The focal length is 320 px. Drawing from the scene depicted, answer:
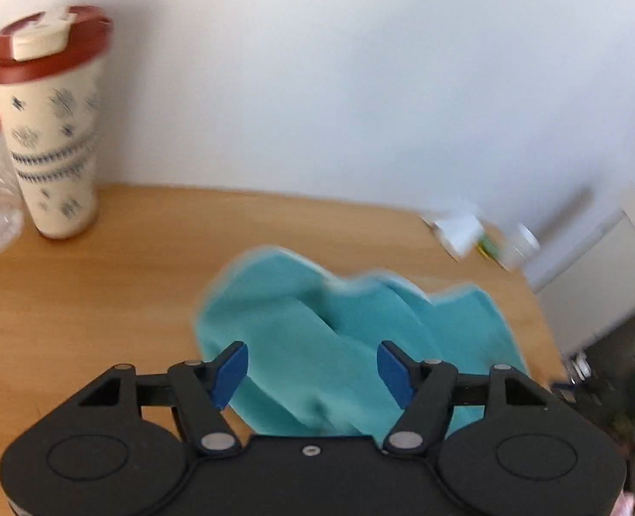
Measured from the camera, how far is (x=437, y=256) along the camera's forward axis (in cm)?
38.6

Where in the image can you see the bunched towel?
(334, 344)

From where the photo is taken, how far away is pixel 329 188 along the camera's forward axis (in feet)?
1.117

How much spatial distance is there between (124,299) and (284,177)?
0.618ft

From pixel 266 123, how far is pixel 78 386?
252mm

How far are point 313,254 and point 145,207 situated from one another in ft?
0.544

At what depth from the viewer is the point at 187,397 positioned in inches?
2.87

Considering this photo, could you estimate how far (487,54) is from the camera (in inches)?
9.08

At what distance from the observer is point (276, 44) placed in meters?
0.195

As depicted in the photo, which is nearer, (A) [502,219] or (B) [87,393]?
(B) [87,393]

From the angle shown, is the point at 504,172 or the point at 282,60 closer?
the point at 282,60

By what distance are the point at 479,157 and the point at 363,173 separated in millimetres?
162

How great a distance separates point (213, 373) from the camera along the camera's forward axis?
0.318ft

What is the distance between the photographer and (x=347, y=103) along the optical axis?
0.257 m

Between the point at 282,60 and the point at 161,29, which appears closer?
the point at 161,29

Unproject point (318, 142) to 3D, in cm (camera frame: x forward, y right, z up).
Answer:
(28.5, 0.1, 10.8)

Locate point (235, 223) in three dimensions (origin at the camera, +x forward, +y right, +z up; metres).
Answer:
(0.290, -0.076, 0.032)

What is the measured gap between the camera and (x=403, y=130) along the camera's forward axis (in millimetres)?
298
